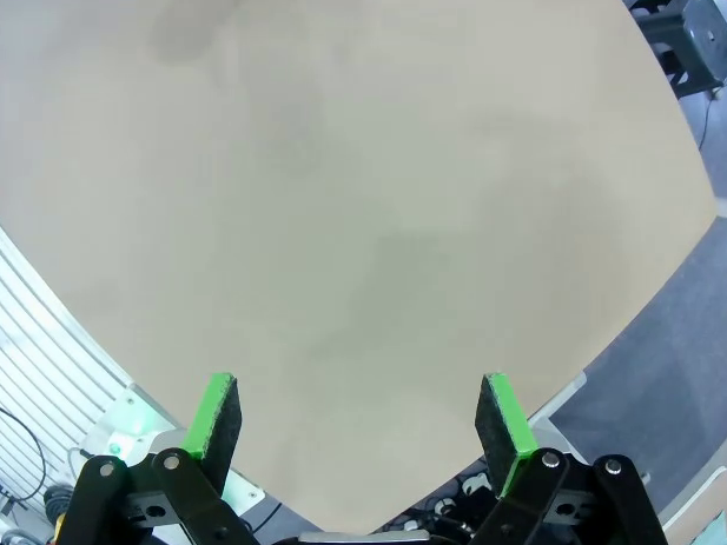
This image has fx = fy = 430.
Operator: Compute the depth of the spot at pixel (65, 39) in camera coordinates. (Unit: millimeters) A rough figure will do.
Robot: about 258 mm
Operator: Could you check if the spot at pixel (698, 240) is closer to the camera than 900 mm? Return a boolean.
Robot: true
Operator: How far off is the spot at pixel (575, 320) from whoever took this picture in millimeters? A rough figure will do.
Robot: about 390 mm
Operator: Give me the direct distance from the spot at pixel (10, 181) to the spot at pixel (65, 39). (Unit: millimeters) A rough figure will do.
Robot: about 132 mm
